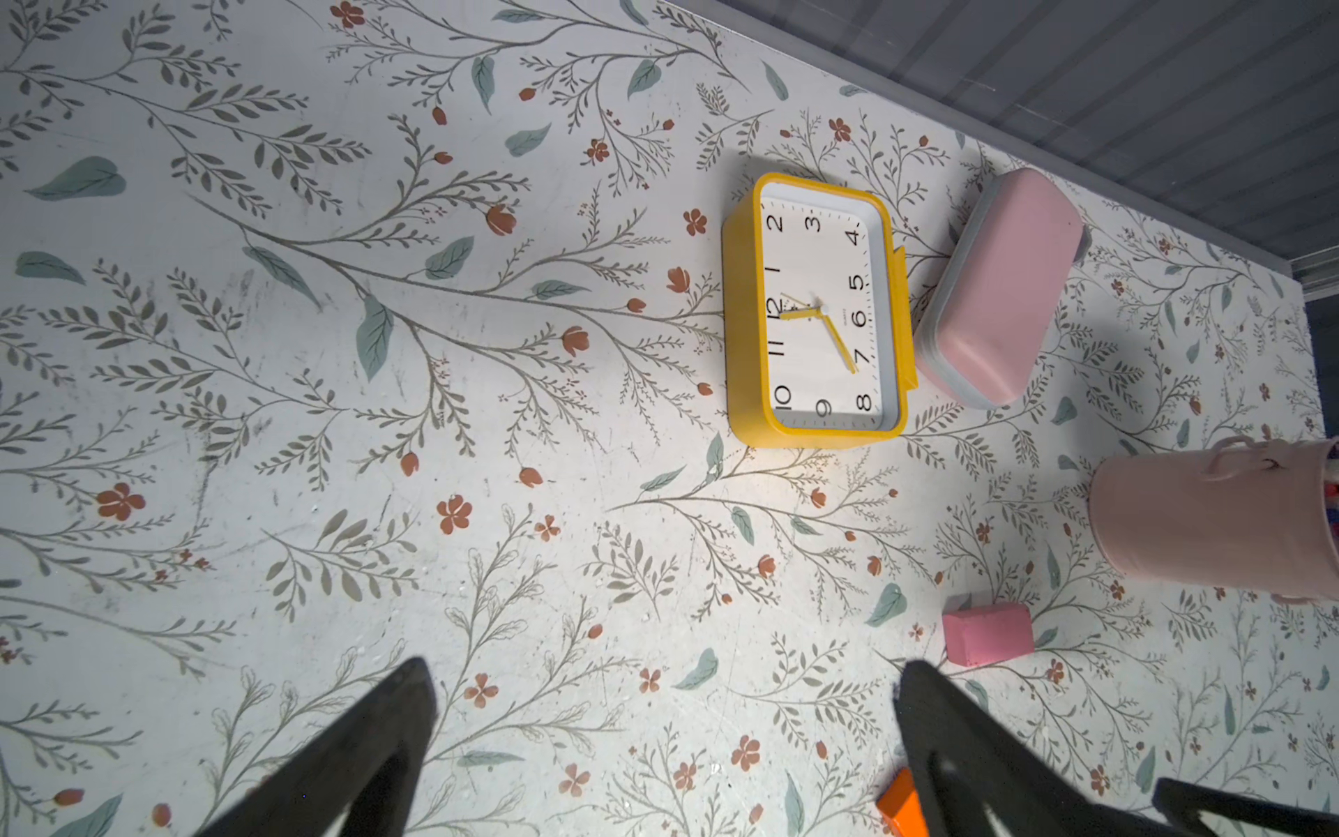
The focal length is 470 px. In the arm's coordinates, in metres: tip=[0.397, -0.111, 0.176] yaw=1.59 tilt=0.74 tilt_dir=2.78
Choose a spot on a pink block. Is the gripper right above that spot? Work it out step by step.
Pink block: at (987, 635)
Spot straight below the gripper: (571, 589)
Error right in the picture ≈ 0.260 m
Error up in the picture ≈ -0.034 m
Picture right, in the arm's axes = (cos(yaw), sin(yaw)) = (cos(1.59), sin(1.59)) = (-0.019, 1.000)
Picture up, in the arm's axes = (-sin(yaw), cos(yaw)) = (-1.000, -0.019)
Move = error right × picture right + error up × picture up = 0.260 × (-0.019, 1.000) + (-0.034) × (-1.000, -0.019) = (0.029, 0.261) m
New position = tip + move = (0.397, -0.111) + (0.029, 0.261) = (0.426, 0.150) m
Length of the move = √(0.029² + 0.261²) = 0.263 m
Lined up (within 0.02 m)? 0.263 ≥ 0.02, so no
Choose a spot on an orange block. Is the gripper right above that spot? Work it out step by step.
Orange block: at (899, 806)
Spot straight below the gripper: (571, 589)
Error right in the picture ≈ 0.188 m
Error up in the picture ≈ -0.117 m
Picture right, in the arm's axes = (cos(yaw), sin(yaw)) = (cos(1.59), sin(1.59)) = (-0.019, 1.000)
Picture up, in the arm's axes = (-sin(yaw), cos(yaw)) = (-1.000, -0.019)
Move = error right × picture right + error up × picture up = 0.188 × (-0.019, 1.000) + (-0.117) × (-1.000, -0.019) = (0.113, 0.190) m
New position = tip + move = (0.397, -0.111) + (0.113, 0.190) = (0.510, 0.079) m
Length of the move = √(0.113² + 0.190²) = 0.221 m
Lined up (within 0.02 m)? 0.221 ≥ 0.02, so no
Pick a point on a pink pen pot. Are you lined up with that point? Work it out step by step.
Pink pen pot: at (1215, 518)
Spot straight below the gripper: (571, 589)
Error right in the picture ≈ 0.393 m
Error up in the picture ≈ 0.032 m
Picture right, in the arm's axes = (cos(yaw), sin(yaw)) = (cos(1.59), sin(1.59)) = (-0.019, 1.000)
Picture up, in the arm's axes = (-sin(yaw), cos(yaw)) = (-1.000, -0.019)
Move = error right × picture right + error up × picture up = 0.393 × (-0.019, 1.000) + 0.032 × (-1.000, -0.019) = (-0.039, 0.392) m
New position = tip + move = (0.397, -0.111) + (-0.039, 0.392) = (0.358, 0.281) m
Length of the move = √((-0.039)² + 0.392²) = 0.394 m
Lined up (within 0.02 m)? 0.394 ≥ 0.02, so no
